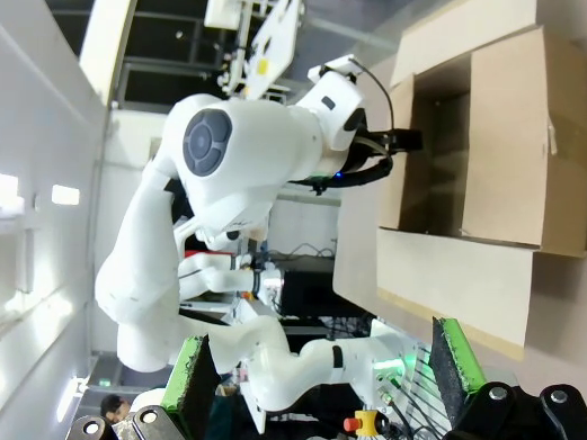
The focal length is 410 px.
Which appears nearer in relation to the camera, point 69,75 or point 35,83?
point 35,83

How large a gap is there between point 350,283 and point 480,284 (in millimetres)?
576

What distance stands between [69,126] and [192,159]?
430.2 cm

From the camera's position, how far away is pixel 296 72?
423.4 cm

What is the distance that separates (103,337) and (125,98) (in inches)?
137.56

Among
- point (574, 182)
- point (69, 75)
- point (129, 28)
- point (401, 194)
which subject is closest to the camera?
point (574, 182)

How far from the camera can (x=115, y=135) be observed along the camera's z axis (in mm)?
5646

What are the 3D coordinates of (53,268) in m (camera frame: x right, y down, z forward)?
(-2.441, 0.460, 3.666)

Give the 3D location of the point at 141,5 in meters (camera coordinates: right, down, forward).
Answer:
(-2.255, -3.207, 5.238)

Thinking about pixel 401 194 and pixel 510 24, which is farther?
pixel 401 194

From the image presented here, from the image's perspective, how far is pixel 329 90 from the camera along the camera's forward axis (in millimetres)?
452

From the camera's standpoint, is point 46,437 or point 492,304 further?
point 46,437

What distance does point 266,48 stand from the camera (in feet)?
7.628

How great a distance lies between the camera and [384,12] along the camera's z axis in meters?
2.596

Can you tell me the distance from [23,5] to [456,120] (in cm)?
296.3

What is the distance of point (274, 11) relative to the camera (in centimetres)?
228.2

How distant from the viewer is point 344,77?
0.456m

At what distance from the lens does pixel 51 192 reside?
3530mm

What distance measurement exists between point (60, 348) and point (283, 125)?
4.537 meters

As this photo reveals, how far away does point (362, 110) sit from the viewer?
17.68 inches

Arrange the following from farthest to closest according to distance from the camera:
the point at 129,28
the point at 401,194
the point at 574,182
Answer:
the point at 129,28 → the point at 401,194 → the point at 574,182

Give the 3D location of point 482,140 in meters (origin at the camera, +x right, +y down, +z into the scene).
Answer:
(0.226, -0.099, 0.453)

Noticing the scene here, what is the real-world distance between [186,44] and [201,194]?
6.003 meters
